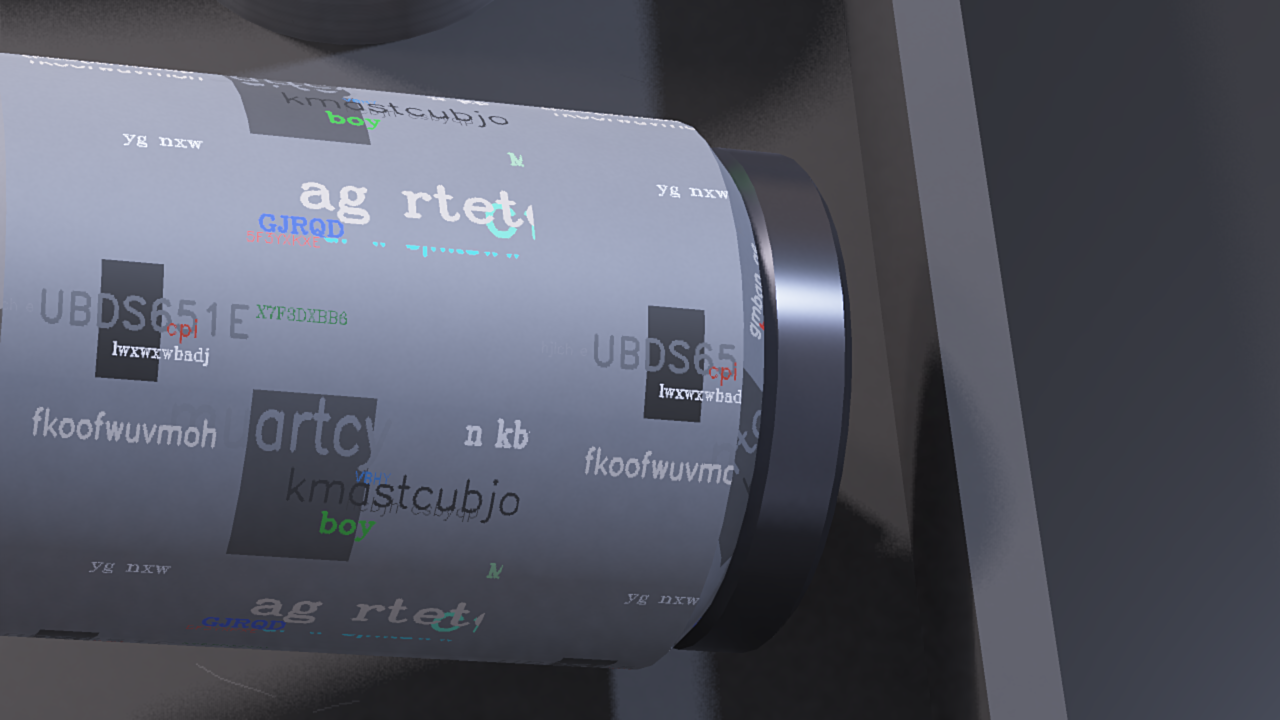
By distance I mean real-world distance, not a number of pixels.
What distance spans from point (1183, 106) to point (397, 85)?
15.5cm

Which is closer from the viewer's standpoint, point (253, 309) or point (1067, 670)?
point (253, 309)

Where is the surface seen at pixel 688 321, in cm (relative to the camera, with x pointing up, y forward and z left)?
(0.6, 57.0, -0.7)

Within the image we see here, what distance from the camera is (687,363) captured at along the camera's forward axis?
56.9 centimetres

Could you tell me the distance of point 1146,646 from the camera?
0.67 m

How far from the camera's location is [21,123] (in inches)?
21.70

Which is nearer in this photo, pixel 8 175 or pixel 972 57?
pixel 8 175

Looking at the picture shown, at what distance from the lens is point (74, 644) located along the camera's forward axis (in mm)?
669

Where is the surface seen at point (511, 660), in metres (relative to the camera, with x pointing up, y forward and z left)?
(-0.048, 0.599, 0.021)

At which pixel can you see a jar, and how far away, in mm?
[405,373], 555 mm

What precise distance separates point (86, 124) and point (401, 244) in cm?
5.0

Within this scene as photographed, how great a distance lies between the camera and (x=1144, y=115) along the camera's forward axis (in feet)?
2.43

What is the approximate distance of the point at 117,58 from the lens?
0.74 meters

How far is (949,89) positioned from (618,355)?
0.11m

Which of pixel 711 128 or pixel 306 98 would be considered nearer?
pixel 306 98

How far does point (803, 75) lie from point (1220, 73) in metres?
0.08

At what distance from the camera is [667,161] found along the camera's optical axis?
0.59 metres

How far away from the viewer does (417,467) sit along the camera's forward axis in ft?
1.83
